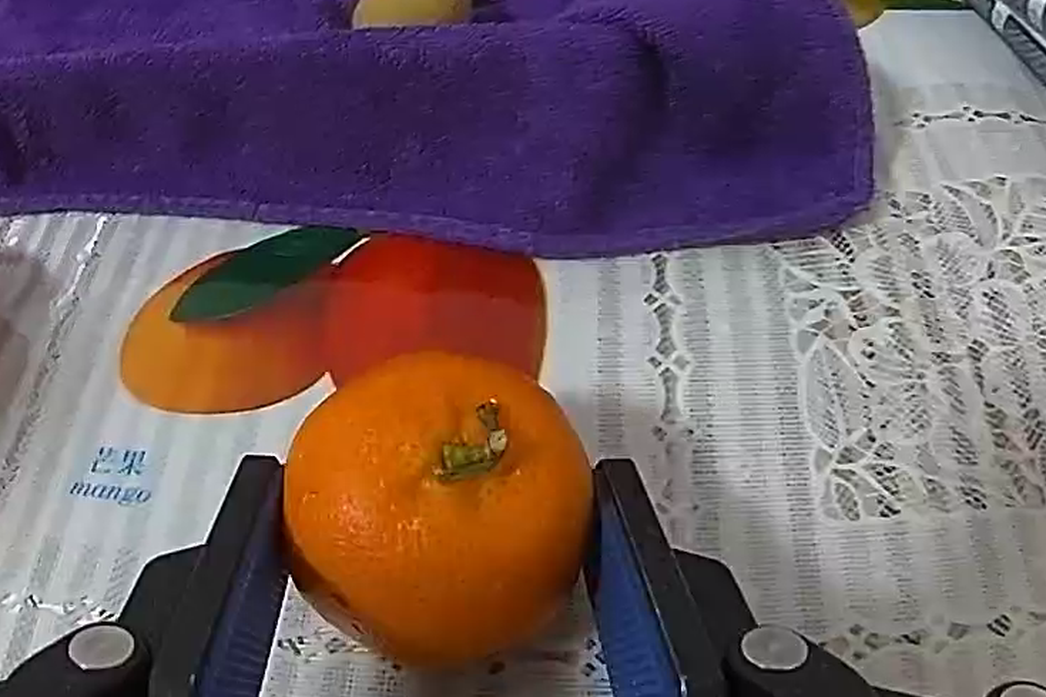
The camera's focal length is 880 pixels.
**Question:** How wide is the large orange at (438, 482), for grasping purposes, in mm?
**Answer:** 37

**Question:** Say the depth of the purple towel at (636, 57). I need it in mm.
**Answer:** 155

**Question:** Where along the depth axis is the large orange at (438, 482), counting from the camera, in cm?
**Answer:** 9.7

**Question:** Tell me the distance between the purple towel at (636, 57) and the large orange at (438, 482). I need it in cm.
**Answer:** 9.3

